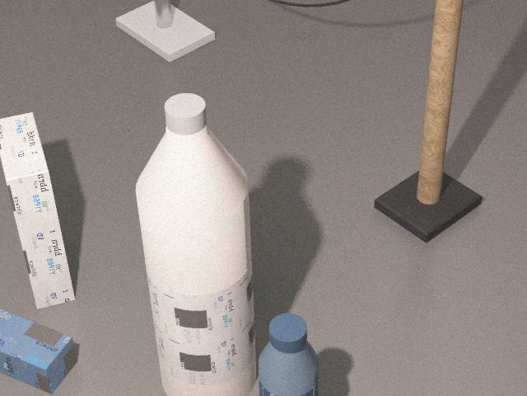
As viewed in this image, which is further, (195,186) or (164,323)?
(164,323)

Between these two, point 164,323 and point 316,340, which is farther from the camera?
point 316,340

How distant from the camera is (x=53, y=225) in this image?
39.19 inches

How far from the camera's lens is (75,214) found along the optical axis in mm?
1159

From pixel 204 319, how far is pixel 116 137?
0.43 meters

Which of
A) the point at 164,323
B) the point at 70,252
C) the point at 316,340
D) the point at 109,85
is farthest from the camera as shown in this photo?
the point at 109,85

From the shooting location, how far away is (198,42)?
1.38m

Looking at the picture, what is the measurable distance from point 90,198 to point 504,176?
0.46 m

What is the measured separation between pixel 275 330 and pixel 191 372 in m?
0.12

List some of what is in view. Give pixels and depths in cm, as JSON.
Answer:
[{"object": "box", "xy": [34, 210], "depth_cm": 97.7}]

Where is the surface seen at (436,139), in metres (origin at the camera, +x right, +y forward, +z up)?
(0.173, 1.077, 0.058)

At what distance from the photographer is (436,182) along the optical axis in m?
1.12

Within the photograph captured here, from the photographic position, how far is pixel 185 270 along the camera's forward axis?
839 mm

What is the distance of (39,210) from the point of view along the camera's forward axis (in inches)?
38.53

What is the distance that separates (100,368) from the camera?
1.00 metres

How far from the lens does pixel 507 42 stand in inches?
54.40

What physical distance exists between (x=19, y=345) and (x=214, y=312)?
214 mm

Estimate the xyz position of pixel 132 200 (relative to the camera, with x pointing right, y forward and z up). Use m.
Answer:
(-0.143, 1.175, -0.002)
